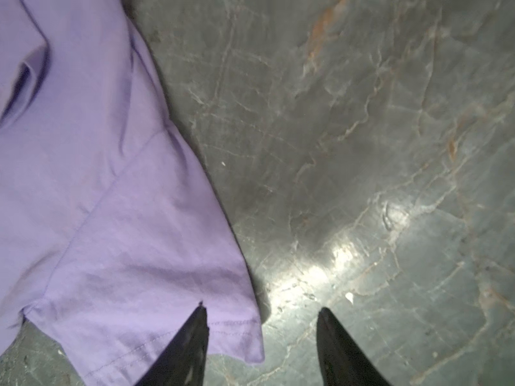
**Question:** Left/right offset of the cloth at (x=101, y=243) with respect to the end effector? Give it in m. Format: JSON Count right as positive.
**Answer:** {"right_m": -0.109}

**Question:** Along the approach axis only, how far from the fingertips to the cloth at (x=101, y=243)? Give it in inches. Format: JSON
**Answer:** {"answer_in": 2.3}

